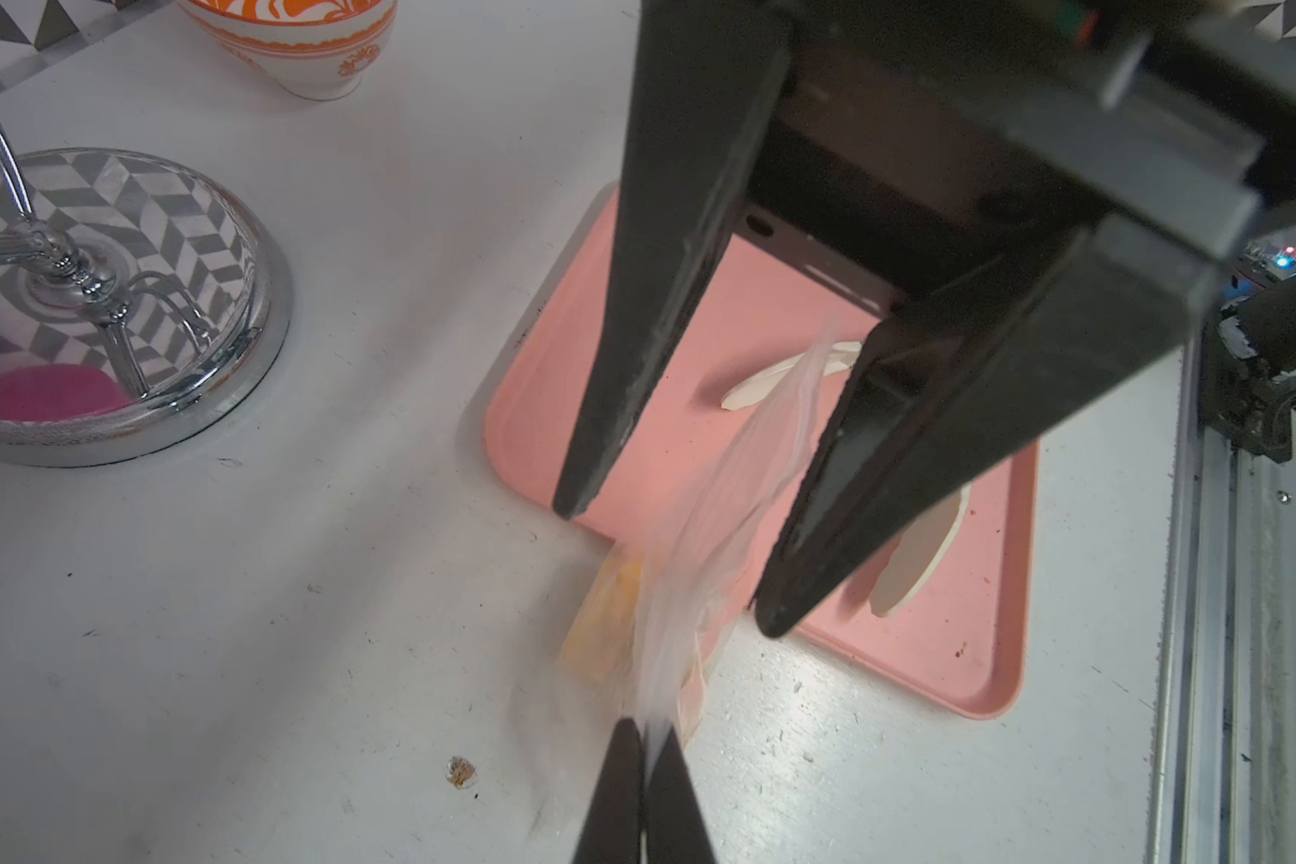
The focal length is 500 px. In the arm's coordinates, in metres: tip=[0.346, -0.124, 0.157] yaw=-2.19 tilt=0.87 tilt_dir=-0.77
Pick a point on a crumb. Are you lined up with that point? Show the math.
Crumb: at (460, 773)
Going straight down, the gripper lands at: (557, 688)
Error right in the image ≈ -0.040 m
Error up in the image ≈ -0.031 m
Image right, in the arm's axes = (cos(yaw), sin(yaw)) = (cos(-2.19), sin(-2.19)) = (-0.580, -0.814)
Image up, in the arm's axes = (-sin(yaw), cos(yaw)) = (0.814, -0.580)
Move = error right · image right + error up · image up = -0.040 · (-0.580, -0.814) + (-0.031) · (0.814, -0.580) = (-0.002, 0.051) m
Target = tip + move = (0.346, -0.124) + (-0.002, 0.051) = (0.344, -0.073) m
Length of the move = √((-0.002)² + 0.051²) = 0.051 m
Lined up (within 0.02 m)? 0.051 ≥ 0.02, so no
